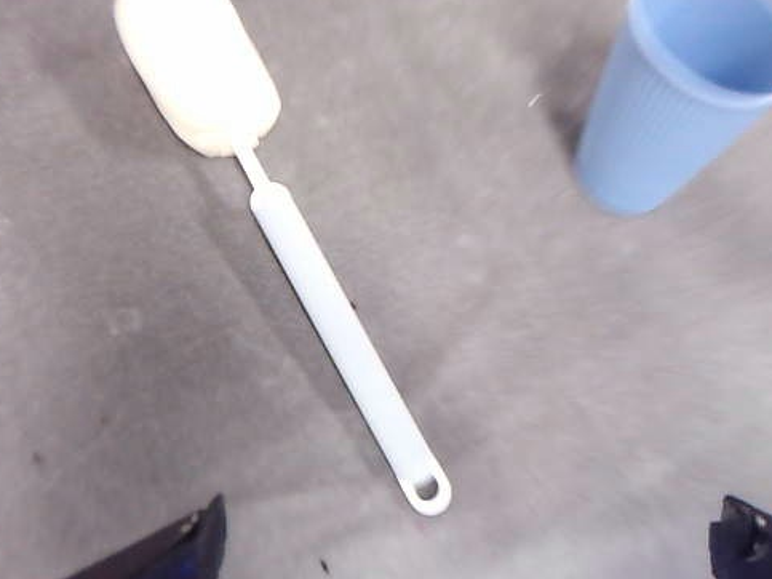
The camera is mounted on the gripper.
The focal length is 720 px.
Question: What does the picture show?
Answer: A white-handled tool with a pale, sponge-like head lies on a grey surface near a blue cup, with dark gripper tips at the bottom edge.

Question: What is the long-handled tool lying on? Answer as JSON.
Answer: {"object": "long-handled tool", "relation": "on", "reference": "grey surface"}

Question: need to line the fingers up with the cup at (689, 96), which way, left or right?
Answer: right

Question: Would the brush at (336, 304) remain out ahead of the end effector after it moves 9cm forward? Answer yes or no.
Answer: Yes

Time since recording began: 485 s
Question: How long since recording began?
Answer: It has been 485 seconds since recording began.

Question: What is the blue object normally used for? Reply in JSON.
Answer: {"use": "holding drinks"}

